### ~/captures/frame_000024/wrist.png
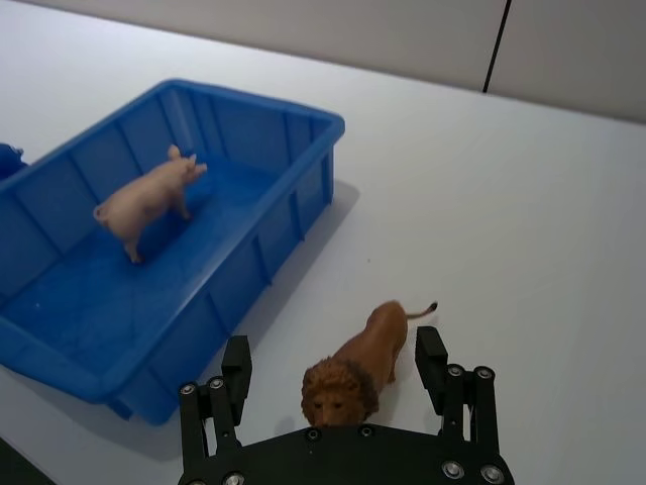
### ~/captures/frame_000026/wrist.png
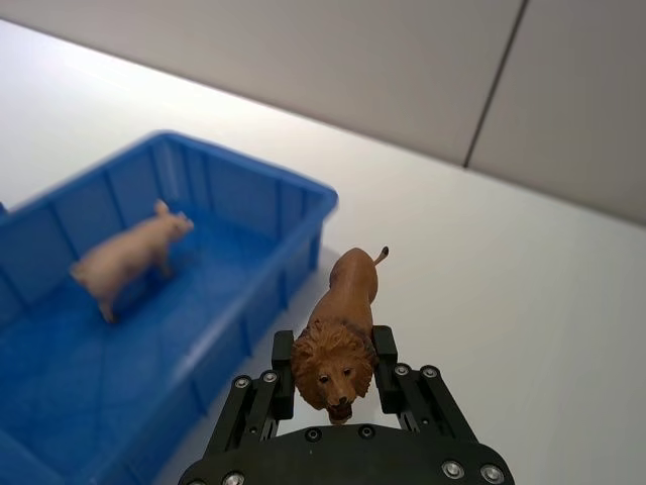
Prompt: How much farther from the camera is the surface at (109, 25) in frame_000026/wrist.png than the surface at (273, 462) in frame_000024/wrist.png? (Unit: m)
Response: 0.519 m

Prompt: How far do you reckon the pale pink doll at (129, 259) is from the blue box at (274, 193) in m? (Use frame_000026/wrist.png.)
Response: 0.119 m

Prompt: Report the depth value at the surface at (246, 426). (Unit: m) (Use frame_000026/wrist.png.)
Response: 0.124 m

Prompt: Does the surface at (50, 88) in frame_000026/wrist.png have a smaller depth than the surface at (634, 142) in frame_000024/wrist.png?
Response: No

